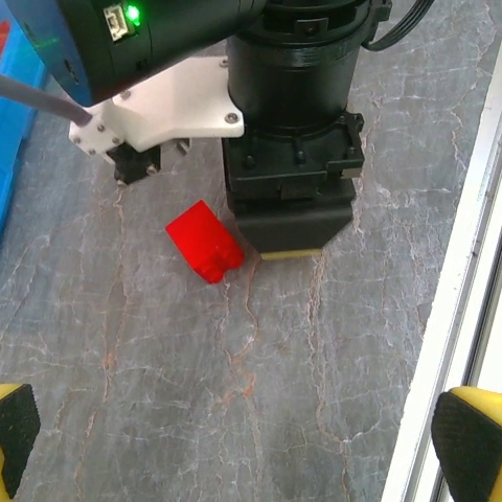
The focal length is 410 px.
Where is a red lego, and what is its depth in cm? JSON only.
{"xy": [204, 241], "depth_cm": 25.9}
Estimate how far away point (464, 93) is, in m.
0.278
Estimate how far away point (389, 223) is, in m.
0.261
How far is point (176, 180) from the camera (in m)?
0.324
